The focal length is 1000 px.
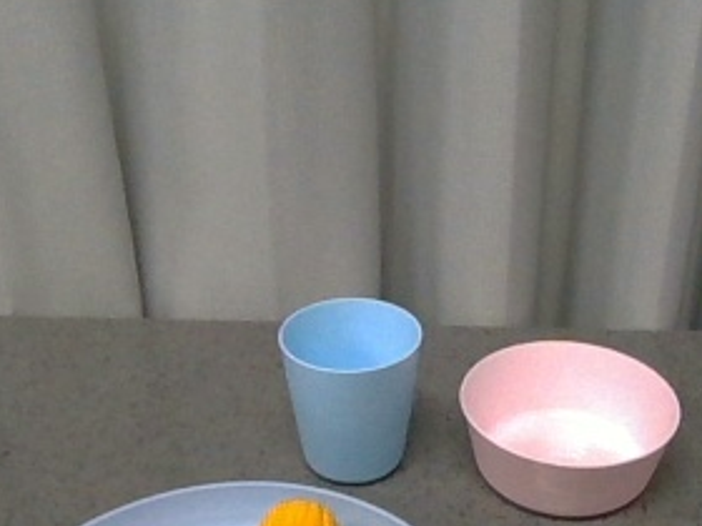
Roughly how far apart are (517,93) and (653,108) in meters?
0.090

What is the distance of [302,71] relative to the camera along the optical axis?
0.628 m

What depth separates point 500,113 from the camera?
0.646 metres

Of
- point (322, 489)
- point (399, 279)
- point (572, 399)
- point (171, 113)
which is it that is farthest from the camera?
point (399, 279)

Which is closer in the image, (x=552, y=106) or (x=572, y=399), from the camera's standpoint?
(x=572, y=399)

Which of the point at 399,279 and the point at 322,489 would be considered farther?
the point at 399,279

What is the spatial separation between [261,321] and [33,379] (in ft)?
0.529

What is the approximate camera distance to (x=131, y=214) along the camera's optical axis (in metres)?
0.703

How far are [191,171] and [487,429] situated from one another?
26.3 centimetres

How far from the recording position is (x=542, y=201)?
69.6 cm

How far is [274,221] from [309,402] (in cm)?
18.4

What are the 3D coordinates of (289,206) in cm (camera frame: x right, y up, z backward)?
(-4.1, 3.7, -67.0)

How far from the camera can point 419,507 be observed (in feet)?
1.749

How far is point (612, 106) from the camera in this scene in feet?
2.188

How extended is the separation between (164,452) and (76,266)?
0.614 ft

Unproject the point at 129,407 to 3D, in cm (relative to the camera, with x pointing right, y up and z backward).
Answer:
(-13.9, -9.1, -62.4)

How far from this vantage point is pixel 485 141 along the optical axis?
0.657 metres

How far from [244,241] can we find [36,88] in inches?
6.49

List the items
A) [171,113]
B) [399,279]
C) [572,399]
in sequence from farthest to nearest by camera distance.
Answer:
[399,279], [171,113], [572,399]

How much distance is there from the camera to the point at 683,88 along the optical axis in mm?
631

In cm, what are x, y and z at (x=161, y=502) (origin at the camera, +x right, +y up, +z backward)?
(-9.5, -12.0, -49.5)

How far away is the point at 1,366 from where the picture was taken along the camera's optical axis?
671mm

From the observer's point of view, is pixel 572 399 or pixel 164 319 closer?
pixel 572 399
